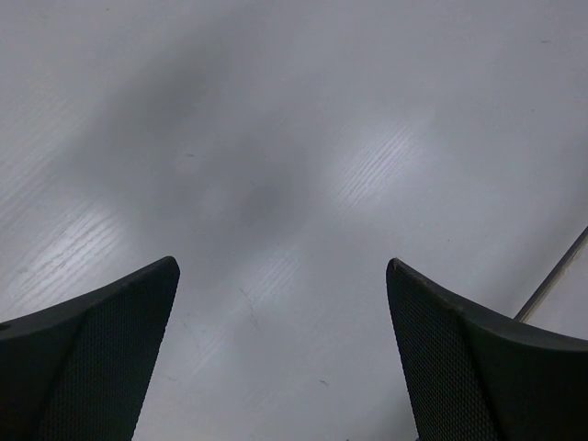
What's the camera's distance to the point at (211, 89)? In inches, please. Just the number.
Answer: 10.6
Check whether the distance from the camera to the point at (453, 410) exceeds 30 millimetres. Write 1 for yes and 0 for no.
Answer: 1
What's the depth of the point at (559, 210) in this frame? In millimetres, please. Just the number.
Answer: 449
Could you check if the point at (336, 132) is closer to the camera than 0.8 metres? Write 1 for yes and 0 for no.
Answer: 1
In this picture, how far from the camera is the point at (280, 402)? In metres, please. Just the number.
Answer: 0.347
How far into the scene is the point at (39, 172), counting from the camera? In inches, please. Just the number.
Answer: 9.4
